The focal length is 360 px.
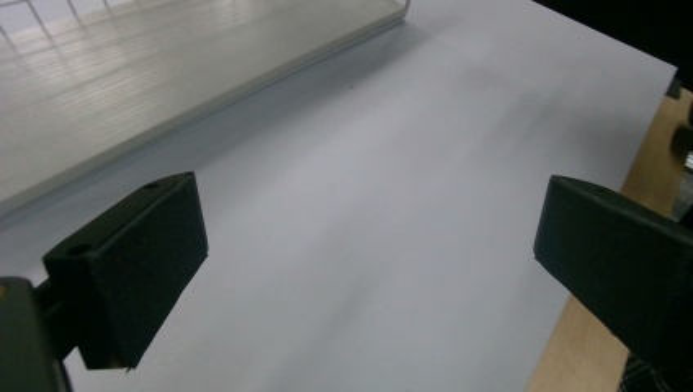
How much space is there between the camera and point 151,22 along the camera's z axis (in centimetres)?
29.6

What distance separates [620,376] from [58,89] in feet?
1.263

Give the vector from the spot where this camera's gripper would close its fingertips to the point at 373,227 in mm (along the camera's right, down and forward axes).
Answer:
(7, 18, 112)

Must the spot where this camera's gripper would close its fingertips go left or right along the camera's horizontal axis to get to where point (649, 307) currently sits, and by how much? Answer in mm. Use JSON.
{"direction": "right", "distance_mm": 46}

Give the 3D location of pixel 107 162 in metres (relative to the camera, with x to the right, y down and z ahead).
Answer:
(-0.148, -0.021, 0.218)

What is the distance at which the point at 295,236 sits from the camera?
213 millimetres

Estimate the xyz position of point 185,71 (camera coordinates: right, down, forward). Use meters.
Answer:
(-0.121, -0.094, 0.266)

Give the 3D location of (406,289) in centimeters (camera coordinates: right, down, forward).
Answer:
(3.4, 5.3, 20.1)

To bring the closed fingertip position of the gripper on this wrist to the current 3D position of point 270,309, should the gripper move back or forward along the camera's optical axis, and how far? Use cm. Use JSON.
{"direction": "forward", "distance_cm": 7.3}

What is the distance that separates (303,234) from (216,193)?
62 millimetres

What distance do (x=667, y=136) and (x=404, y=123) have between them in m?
0.276

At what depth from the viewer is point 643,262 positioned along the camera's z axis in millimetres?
65

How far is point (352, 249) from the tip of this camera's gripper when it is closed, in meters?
0.105

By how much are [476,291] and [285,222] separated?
0.120 meters

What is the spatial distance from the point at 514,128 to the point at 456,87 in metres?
0.064

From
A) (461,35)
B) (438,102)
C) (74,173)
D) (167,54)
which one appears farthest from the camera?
(461,35)

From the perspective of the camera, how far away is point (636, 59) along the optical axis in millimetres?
408

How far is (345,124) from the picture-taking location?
0.276 m

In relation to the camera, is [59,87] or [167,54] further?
[167,54]

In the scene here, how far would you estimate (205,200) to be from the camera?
219 millimetres

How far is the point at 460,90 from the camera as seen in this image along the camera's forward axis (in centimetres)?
32.5

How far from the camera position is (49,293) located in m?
0.059

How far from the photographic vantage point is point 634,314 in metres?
0.067

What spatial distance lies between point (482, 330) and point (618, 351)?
8.0cm

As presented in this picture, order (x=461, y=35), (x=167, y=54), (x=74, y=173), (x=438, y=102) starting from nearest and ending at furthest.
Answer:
1. (x=74, y=173)
2. (x=167, y=54)
3. (x=438, y=102)
4. (x=461, y=35)

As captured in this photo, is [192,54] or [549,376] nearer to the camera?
[549,376]

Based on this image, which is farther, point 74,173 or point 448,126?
point 448,126
